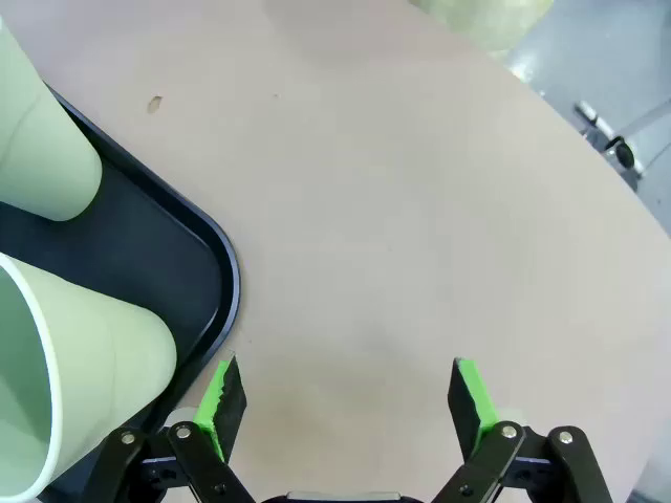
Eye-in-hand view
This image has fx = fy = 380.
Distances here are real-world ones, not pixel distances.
Between the spot at (447, 160) and the spot at (488, 232), the distance is 0.064 meters.
The image puts the spot at (410, 183) at a depth of 0.272 meters.
From where the picture was taken, the spot at (242, 209) is about 0.253 meters away.
The depth of the spot at (447, 160) is 0.280 meters.
Looking at the spot at (488, 232) and the spot at (240, 357), the camera sits closer to the spot at (240, 357).
From the lens, the spot at (473, 250) is about 0.271 meters away.
